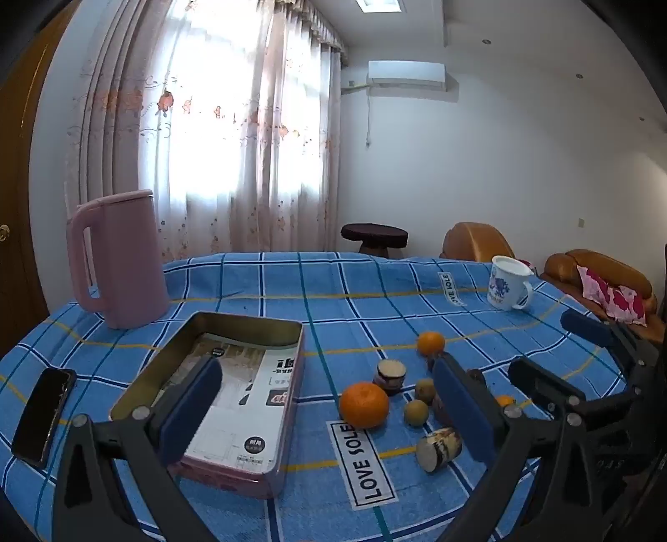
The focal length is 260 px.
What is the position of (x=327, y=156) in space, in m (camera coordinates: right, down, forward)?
(0.015, -1.227, 2.222)

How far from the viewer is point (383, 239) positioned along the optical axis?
83.76 inches

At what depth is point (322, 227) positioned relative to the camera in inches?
93.56

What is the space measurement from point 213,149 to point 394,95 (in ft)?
6.819

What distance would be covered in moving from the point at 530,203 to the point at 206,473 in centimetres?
301.9

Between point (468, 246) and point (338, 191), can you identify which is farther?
point (338, 191)

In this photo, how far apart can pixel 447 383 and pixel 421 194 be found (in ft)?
8.620

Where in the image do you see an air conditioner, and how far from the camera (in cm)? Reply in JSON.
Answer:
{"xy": [406, 74], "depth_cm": 178.9}

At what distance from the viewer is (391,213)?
99.47 inches

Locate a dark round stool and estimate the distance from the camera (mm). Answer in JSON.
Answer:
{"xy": [374, 235], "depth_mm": 2115}

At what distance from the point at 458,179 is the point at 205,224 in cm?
230.3

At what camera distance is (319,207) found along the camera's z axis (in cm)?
224.2

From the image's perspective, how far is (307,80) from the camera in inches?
63.72

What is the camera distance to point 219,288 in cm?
45.0

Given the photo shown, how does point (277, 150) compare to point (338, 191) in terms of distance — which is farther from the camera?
point (338, 191)

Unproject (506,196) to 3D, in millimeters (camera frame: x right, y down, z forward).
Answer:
(1839, -906, 2010)

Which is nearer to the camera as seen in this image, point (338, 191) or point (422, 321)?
point (422, 321)

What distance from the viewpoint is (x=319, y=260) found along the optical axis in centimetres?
50.7

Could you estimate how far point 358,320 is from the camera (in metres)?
0.404

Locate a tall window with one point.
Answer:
(234, 104)
